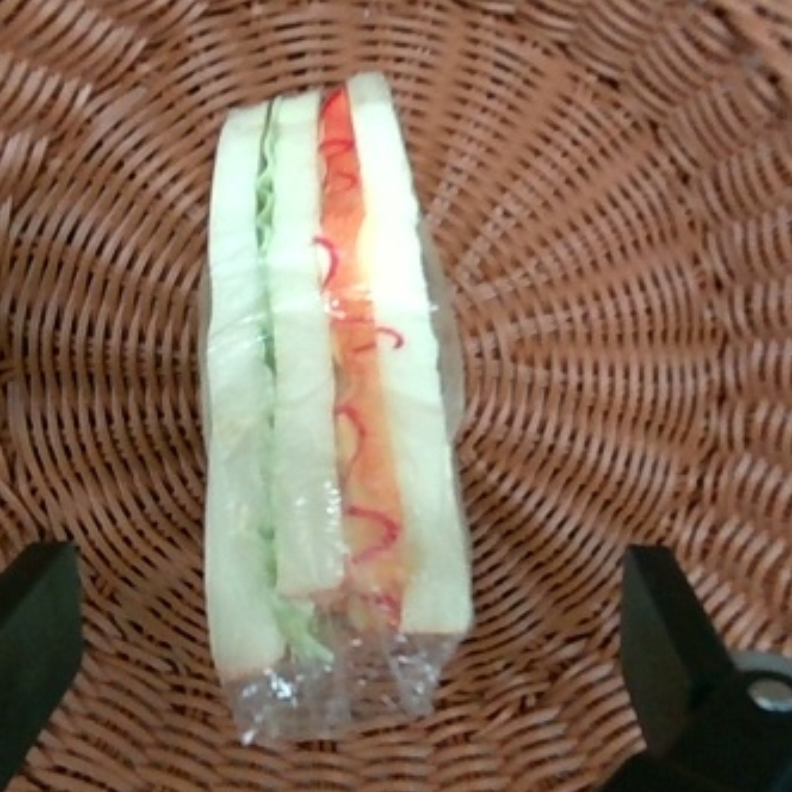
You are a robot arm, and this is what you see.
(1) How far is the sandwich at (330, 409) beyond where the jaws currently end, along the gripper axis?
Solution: 0.019m
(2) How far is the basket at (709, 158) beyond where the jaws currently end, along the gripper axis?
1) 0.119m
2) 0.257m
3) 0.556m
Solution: 1
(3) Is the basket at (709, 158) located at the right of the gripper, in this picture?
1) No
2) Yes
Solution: 2
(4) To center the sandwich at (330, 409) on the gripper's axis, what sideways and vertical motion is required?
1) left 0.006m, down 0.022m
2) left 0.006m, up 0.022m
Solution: 2
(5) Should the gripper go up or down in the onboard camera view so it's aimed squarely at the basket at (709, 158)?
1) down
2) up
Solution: 2
